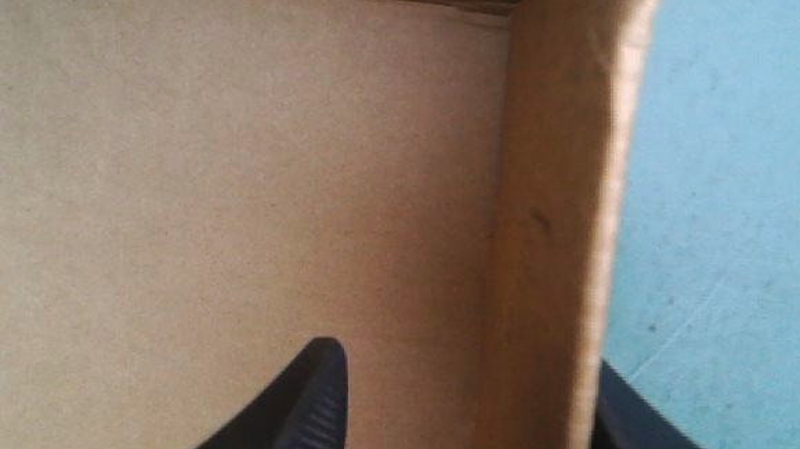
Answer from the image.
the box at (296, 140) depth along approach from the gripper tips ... 78 millimeters.
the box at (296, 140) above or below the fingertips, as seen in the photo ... Above.
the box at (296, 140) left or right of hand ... Left.
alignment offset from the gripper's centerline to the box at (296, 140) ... 41 millimeters left / 25 millimeters up.
